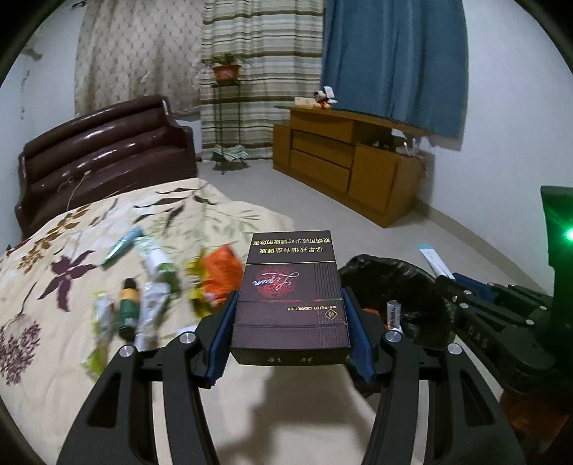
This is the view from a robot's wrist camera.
The camera sees the green bottle at pixel (127,308) at a depth of 6.1 in.
The estimated depth of the bin at pixel (412,286) from the camera is 15.2 in.
Seen from the camera, the dark cigarette box at pixel (291,290) lies at a depth of 4.4 in.
Point (275,376) has a depth from the camera of 5.7 in.
The estimated depth of the plant stand at pixel (226,118) from the camera is 81.0 in.
Comparing point (407,312) and the wooden cabinet at pixel (344,161), the smaller distance from the camera belongs to point (407,312).
Along the camera's viewing axis, the orange wrapper at pixel (218,275) is 7.3 in out.
Between point (409,172) and point (312,271), the one more in the foreground is point (312,271).
